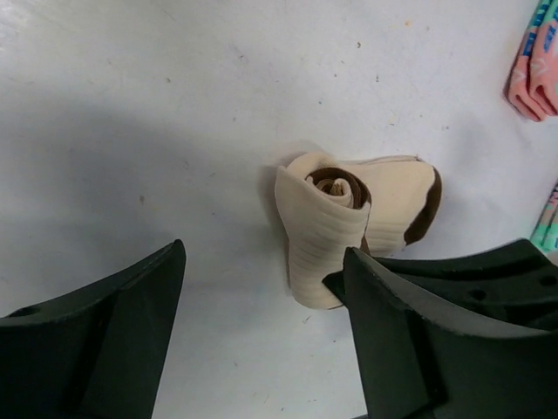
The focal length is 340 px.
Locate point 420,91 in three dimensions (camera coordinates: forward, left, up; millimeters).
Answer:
(236, -100, 84)

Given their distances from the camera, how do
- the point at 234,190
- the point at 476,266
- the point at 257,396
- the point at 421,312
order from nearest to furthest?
the point at 421,312
the point at 234,190
the point at 476,266
the point at 257,396

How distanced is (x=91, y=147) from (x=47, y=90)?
2.3 cm

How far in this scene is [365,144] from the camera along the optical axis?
22.1cm

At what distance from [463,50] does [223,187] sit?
0.212 metres

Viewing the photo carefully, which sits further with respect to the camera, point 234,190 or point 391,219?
point 391,219

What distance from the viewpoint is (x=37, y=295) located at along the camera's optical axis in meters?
0.136

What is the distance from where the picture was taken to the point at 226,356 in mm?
208

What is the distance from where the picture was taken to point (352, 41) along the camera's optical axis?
7.37 inches

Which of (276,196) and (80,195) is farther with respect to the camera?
(276,196)

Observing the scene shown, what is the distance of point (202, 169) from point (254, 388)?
161mm

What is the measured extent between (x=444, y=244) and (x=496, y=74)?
0.158 m

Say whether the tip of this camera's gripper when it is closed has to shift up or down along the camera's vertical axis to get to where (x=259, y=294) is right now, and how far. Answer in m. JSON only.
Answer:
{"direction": "down", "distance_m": 0.033}

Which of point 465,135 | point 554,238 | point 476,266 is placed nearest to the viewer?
point 476,266

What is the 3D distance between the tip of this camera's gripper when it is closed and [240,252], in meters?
0.042

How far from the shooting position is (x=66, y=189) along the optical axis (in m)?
0.130

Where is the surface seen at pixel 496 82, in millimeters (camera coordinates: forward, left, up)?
(292, -189, 112)

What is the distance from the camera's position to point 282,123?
17.8cm

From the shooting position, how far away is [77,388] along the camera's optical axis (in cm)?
7.2

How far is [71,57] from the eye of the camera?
0.117 m

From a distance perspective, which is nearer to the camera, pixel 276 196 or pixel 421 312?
pixel 421 312

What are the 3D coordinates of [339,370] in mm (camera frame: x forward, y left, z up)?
(294, -54, -137)

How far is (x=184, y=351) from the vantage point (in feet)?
0.618

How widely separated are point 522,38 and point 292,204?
0.282m

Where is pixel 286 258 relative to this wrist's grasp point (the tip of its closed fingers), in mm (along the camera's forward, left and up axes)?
(62, -11, -11)

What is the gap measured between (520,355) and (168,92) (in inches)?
5.53

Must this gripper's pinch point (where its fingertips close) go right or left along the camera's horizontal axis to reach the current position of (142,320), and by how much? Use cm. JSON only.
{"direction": "left", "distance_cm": 3.5}
